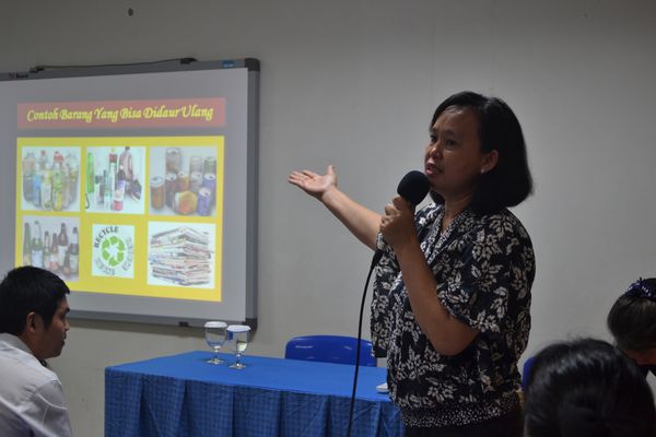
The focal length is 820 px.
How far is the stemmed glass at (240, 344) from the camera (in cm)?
312.7
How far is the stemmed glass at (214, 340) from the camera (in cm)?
315.4
